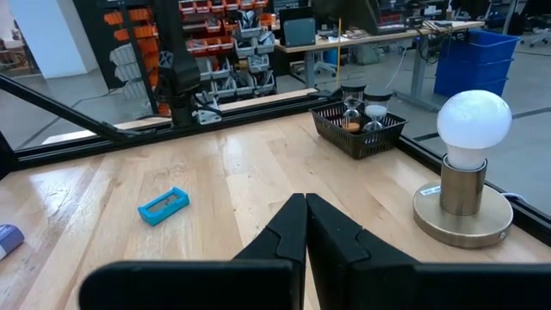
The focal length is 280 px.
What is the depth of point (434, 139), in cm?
219.8
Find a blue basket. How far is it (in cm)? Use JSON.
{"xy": [486, 47], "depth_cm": 250.3}
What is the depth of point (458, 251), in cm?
29.7
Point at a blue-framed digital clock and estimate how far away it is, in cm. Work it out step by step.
Pixel: (173, 201)
Endpoints: (143, 218), (186, 193)
Size in the image = sqrt((186 - 143)**2 + (218 - 193)**2) = 50 px
Actual size ~ 6.6 cm
Depth = focal length * actual size / size in the image = 280 * 6.6 / 50 = 37.0 cm
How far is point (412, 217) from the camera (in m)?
0.35
